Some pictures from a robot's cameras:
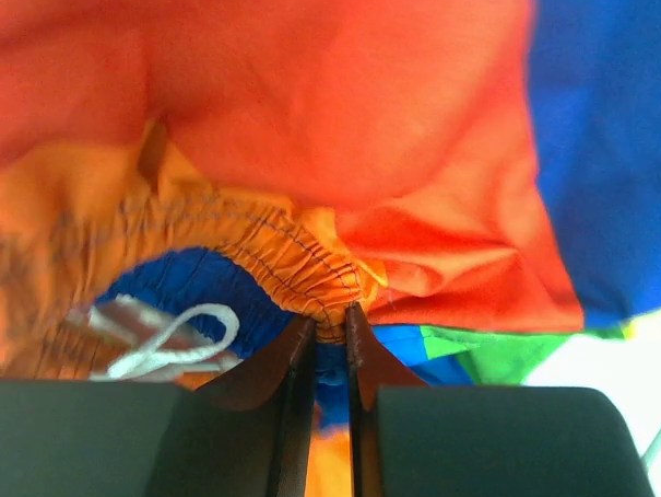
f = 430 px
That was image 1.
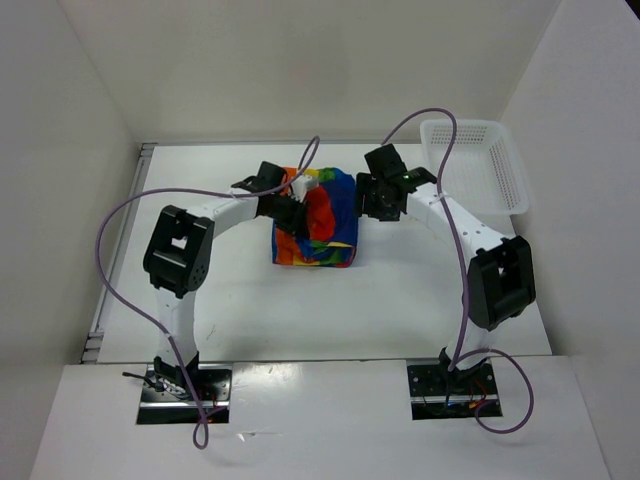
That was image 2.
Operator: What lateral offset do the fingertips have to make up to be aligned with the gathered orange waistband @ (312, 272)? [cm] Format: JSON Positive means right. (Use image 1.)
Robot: {"right_cm": -0.6}
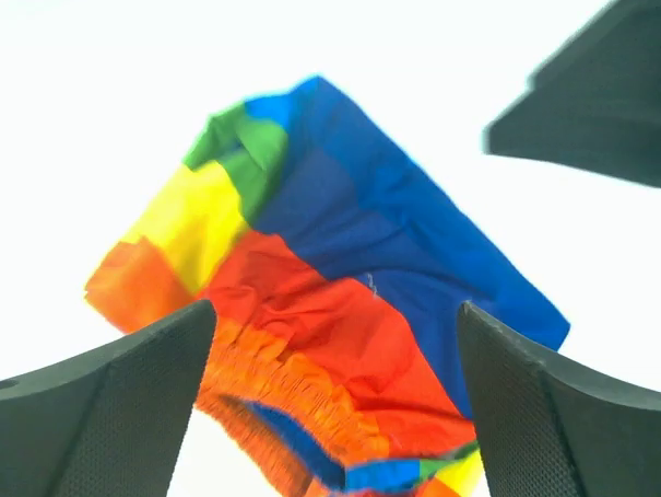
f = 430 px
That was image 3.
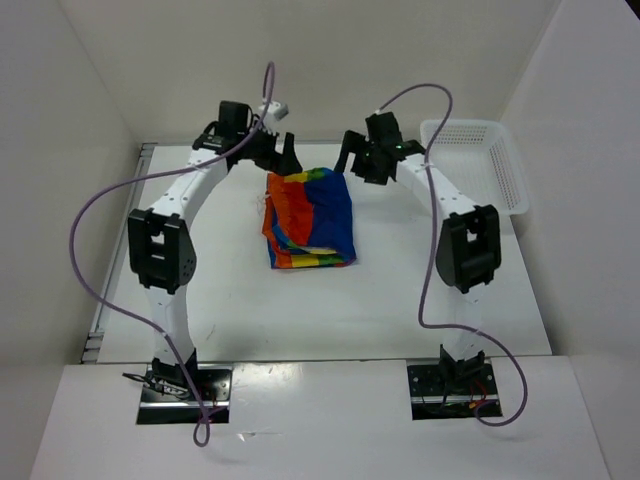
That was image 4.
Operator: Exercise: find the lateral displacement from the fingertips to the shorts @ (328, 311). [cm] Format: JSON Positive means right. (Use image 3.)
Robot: {"right_cm": -0.9}
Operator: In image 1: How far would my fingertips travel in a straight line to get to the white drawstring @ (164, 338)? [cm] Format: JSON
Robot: {"result_cm": 5.4}
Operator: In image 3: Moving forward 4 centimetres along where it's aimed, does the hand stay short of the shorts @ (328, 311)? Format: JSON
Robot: {"result": true}
